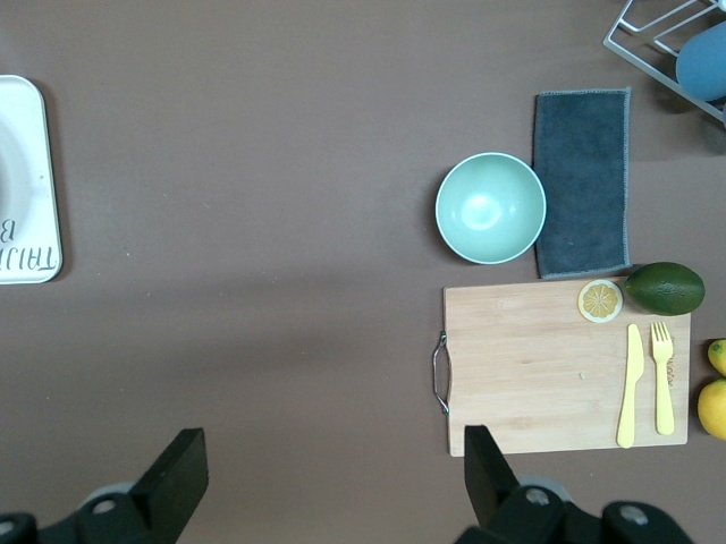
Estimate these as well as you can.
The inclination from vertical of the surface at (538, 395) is 90°.
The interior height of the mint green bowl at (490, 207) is 3.8 cm.
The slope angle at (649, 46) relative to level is 5°.
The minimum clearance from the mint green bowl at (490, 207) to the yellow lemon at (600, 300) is 10.3 cm.
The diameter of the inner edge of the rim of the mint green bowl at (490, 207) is 12.3 cm.
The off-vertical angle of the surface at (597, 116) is 90°.
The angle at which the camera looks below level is 84°.
